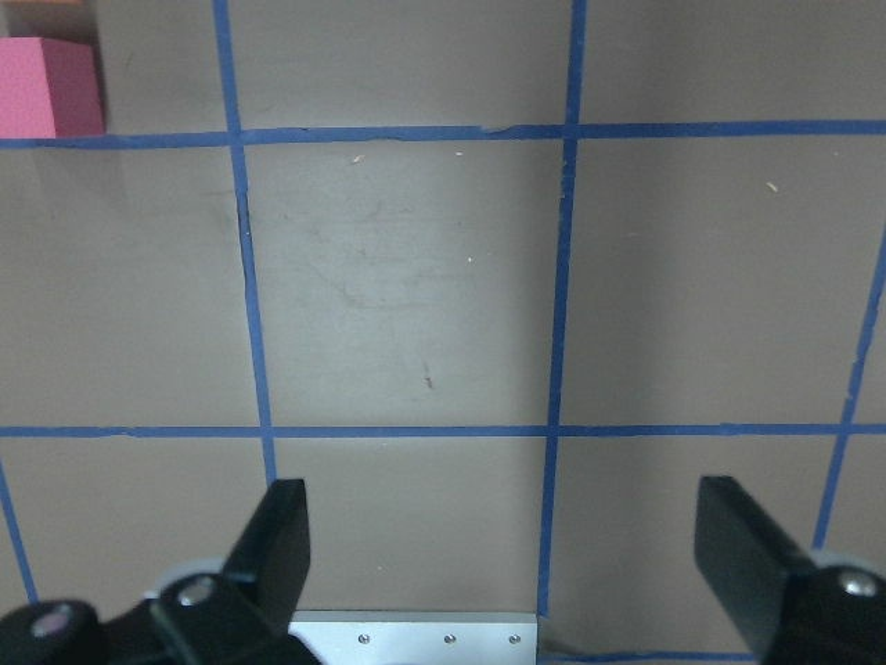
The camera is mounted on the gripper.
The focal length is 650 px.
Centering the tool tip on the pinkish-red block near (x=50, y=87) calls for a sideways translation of 26.9 centimetres to the left.
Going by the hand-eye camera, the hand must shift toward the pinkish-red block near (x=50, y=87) up.
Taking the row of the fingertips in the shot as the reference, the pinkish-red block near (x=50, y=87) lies above it.
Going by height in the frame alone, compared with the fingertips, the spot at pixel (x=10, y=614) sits lower.
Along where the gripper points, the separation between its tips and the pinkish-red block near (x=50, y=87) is 26.9 centimetres.
